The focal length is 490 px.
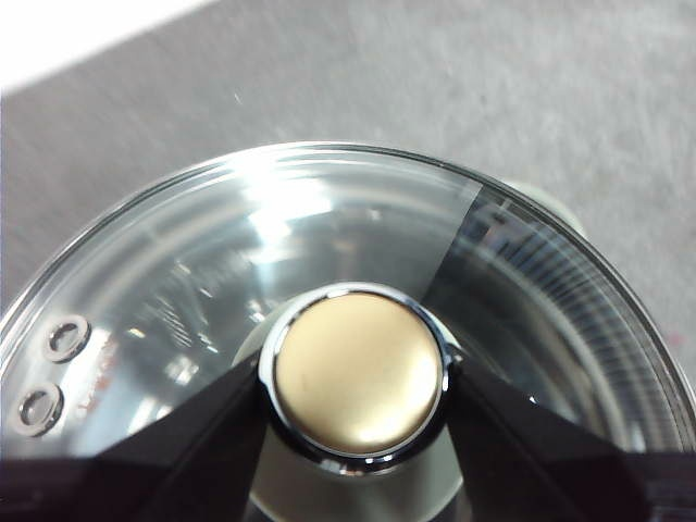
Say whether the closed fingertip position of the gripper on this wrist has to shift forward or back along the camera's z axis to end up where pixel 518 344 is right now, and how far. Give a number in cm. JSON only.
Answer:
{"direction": "forward", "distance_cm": 6.4}

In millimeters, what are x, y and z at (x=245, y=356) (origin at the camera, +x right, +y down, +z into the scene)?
(-34, 29, 153)

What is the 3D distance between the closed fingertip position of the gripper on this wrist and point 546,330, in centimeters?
9.3

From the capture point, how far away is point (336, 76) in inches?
18.75

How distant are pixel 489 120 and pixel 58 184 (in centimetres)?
37.0

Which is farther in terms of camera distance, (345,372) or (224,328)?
(224,328)

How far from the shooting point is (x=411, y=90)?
0.474 m

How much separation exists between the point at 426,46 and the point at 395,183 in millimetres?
349

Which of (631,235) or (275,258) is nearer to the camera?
(275,258)

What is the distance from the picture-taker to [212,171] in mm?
210

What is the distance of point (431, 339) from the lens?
0.111m

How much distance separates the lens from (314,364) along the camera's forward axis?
10.6cm

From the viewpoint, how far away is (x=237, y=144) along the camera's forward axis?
1.385ft

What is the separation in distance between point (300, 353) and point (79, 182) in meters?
0.358

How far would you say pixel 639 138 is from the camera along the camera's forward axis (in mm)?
458

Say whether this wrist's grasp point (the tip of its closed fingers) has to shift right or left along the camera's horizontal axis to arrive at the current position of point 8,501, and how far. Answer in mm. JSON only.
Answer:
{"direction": "left", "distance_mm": 37}

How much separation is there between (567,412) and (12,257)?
0.370m

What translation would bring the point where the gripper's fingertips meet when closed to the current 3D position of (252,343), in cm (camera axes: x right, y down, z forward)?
(-3.2, -0.1, 2.3)

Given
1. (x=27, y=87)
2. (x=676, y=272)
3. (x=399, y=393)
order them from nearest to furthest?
(x=399, y=393)
(x=676, y=272)
(x=27, y=87)

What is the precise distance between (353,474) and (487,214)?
0.457ft

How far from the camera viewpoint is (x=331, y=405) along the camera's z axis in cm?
10.2

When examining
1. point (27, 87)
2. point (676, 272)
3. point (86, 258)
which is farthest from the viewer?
point (27, 87)

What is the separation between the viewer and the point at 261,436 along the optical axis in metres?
0.115

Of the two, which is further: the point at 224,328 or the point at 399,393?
the point at 224,328

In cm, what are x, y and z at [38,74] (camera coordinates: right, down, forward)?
(-28.7, -17.0, 44.8)

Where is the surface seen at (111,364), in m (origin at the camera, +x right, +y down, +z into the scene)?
(-0.092, 0.039, 0.187)

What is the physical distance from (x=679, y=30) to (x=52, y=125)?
64.9 cm
